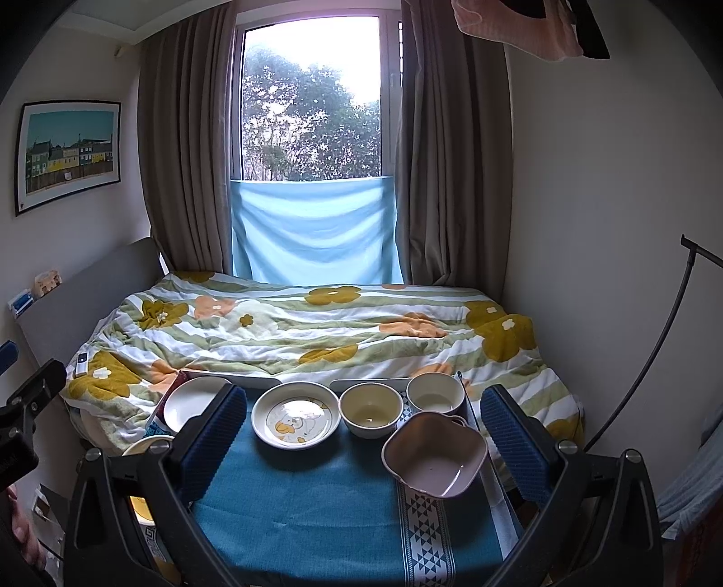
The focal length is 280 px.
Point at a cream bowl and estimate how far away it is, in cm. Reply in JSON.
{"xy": [371, 409], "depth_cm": 51.3}
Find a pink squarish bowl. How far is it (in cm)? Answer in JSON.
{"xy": [435, 454], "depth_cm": 42.7}
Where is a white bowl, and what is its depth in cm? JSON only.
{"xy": [435, 393], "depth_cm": 54.4}
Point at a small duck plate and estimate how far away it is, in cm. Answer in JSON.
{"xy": [296, 420], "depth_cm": 47.9}
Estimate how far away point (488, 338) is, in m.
0.938
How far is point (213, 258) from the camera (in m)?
1.569
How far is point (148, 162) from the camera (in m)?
1.307
